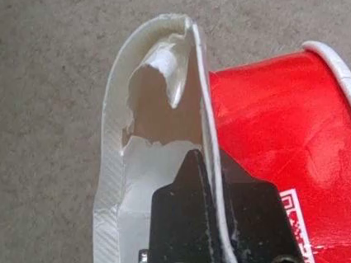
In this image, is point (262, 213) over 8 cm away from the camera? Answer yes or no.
yes
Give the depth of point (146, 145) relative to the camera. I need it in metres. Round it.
Approximately 0.18 m.
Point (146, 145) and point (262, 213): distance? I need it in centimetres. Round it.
The distance is about 8 cm.
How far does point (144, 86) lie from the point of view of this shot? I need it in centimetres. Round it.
Maybe 18 cm.
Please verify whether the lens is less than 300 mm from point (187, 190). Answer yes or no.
yes
